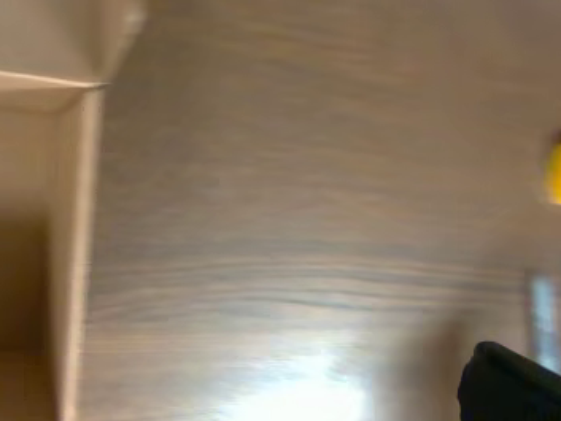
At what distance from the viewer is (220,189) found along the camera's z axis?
31.5cm

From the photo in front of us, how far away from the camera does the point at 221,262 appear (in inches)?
12.63

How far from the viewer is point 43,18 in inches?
6.88

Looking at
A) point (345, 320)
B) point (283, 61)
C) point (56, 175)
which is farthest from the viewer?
point (345, 320)

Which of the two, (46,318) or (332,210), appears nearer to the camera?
(46,318)

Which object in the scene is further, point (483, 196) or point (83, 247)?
point (483, 196)

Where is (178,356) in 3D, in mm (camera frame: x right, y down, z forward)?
(-63, 89, 314)

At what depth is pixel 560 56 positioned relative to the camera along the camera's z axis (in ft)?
1.469

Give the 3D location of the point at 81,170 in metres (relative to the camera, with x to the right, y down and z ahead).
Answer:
(-0.074, -0.015, 0.185)

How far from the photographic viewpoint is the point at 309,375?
1.187ft

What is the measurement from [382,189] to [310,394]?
15.0 centimetres

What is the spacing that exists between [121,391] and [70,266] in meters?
0.137

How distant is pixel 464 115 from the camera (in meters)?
0.404

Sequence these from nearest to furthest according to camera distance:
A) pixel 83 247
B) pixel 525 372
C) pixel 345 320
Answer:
pixel 525 372 → pixel 83 247 → pixel 345 320

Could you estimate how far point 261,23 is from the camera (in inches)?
12.43

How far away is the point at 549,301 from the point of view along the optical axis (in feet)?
1.552

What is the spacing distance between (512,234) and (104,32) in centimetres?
37.2

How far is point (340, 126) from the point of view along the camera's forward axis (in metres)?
0.352

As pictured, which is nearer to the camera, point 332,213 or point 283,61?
point 283,61

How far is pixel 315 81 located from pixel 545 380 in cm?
28.0

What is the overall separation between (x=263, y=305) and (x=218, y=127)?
118 mm

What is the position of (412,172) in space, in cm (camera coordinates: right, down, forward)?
(9.4, -2.8, 38.6)

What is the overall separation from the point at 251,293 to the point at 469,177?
19.8cm
